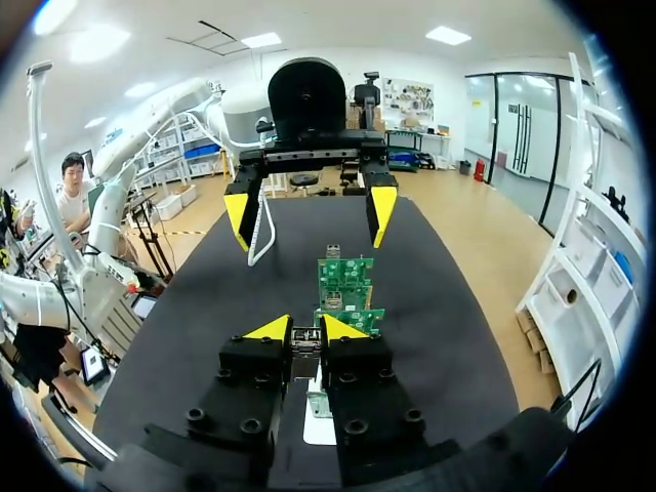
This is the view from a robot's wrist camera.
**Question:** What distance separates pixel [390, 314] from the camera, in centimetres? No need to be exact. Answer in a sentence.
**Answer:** The camera sees pixel [390, 314] at a depth of 34 centimetres.

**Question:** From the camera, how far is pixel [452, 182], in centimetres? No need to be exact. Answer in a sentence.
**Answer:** Along the camera's viewing axis, pixel [452, 182] is 306 centimetres out.

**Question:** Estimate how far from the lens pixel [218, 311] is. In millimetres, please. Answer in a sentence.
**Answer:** Pixel [218, 311] has a depth from the camera of 370 millimetres.

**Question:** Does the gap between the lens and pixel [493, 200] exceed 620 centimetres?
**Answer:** no

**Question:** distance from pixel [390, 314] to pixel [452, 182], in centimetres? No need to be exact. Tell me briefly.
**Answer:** Straight-line distance, pixel [390, 314] to pixel [452, 182]: 366 centimetres.

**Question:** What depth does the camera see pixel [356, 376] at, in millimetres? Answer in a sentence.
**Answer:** The distance between the lens and pixel [356, 376] is 67 millimetres.

